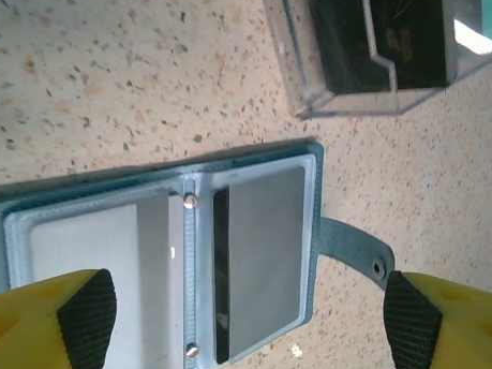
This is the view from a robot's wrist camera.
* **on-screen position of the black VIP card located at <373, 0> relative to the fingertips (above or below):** above
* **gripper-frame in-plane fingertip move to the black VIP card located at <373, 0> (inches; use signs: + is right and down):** [2, -2]
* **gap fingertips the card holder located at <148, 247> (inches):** 3
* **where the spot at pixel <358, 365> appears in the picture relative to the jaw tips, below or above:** below
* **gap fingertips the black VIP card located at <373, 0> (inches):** 5
